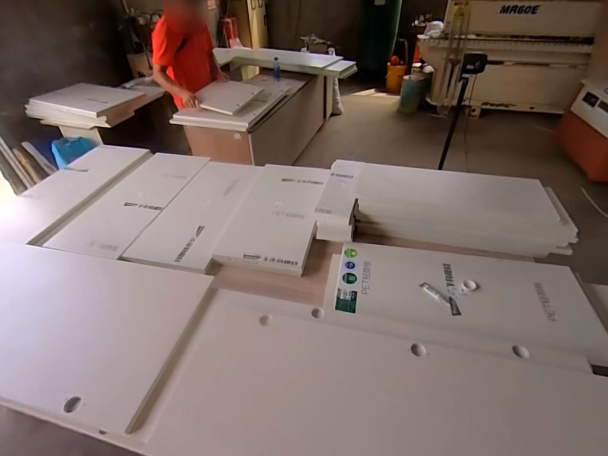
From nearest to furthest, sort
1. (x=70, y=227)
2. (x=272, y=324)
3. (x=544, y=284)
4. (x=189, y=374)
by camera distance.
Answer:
(x=189, y=374), (x=272, y=324), (x=544, y=284), (x=70, y=227)

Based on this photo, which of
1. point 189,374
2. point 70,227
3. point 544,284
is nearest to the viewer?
point 189,374

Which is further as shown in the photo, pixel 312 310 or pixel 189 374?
pixel 312 310

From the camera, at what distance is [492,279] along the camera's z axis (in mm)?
1023

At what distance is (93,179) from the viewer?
1652 millimetres

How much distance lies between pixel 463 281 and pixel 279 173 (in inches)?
39.81

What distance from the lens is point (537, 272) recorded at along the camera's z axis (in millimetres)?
1029

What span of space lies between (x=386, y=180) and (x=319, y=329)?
772 mm

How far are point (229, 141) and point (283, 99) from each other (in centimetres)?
68.4

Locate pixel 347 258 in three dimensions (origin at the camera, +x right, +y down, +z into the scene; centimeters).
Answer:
(16.0, 11.3, 114.2)

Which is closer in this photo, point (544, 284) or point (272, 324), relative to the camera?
point (272, 324)

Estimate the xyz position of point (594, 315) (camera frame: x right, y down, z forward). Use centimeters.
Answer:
(86.0, 26.1, 90.9)

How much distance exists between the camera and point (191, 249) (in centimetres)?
125.1

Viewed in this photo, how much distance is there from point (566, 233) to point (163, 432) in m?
1.41

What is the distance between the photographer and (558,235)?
114.4 cm

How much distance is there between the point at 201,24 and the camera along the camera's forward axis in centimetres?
209.1

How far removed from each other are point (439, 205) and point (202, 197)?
110.8 centimetres

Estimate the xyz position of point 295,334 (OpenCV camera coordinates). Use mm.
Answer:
(-25, 304, 873)

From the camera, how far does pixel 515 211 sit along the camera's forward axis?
122.0cm

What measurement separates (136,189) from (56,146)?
121.6 cm

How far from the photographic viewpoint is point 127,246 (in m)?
1.29

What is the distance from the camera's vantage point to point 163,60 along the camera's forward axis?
2.13m

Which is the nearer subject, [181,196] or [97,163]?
[181,196]
